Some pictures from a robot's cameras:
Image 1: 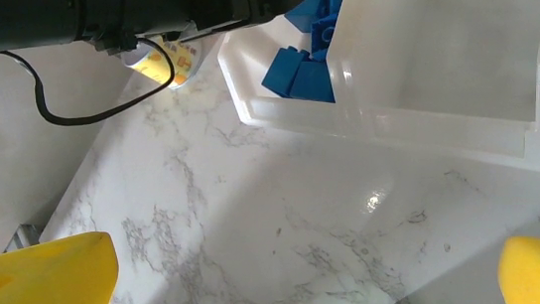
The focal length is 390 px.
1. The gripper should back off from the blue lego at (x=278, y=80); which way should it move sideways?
right
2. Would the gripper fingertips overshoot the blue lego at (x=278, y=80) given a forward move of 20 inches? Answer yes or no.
yes
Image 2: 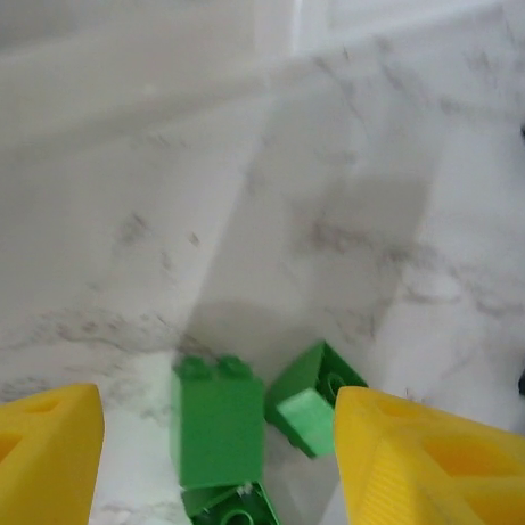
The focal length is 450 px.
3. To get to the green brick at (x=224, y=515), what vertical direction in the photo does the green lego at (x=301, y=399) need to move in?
down
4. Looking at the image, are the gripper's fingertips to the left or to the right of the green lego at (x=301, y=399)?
left
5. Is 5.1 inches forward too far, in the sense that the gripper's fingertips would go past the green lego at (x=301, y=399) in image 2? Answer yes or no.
yes
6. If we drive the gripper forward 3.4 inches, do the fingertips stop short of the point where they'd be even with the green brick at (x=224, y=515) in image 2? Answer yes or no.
no
